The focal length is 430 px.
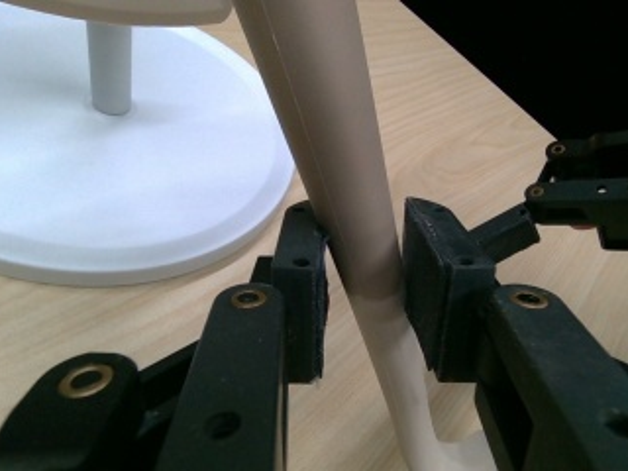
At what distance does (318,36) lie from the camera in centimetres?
7.0

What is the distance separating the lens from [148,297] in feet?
0.630

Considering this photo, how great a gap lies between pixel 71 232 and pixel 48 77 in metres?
0.101

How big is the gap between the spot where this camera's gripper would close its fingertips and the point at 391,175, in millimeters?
206

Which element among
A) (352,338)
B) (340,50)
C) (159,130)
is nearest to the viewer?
(340,50)

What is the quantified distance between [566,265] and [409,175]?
144 millimetres

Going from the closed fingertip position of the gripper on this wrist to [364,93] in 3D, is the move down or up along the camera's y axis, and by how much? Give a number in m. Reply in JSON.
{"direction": "up", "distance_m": 0.034}

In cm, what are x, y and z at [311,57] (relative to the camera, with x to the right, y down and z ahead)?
(0.0, -3.0, 7.1)

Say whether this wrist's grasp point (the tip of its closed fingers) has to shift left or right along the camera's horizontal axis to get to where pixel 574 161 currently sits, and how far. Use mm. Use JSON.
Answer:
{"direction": "right", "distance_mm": 98}

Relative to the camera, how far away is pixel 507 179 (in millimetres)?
366

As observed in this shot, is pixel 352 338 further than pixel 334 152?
Yes

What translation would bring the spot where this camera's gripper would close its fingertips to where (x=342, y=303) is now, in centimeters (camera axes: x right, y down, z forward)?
(0.0, 2.9, 11.5)

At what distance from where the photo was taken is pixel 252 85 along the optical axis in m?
0.291

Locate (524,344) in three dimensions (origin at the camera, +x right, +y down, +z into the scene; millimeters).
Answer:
(32, 16, 62)

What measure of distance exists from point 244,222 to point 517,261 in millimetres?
202

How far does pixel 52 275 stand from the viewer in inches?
6.98

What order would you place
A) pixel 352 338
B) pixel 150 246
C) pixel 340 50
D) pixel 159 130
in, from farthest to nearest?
pixel 159 130 → pixel 352 338 → pixel 150 246 → pixel 340 50

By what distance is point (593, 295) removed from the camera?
12.39 inches

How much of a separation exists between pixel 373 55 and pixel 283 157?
210 mm

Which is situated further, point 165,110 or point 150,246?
point 165,110

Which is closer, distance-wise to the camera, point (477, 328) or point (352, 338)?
point (477, 328)

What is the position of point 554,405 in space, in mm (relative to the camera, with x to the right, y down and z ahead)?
(30, 21, 52)

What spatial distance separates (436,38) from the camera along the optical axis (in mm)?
500

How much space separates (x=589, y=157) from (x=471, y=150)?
0.205m

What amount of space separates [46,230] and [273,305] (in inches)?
5.99

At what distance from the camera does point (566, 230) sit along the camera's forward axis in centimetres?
35.3

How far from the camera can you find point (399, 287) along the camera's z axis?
0.345 feet
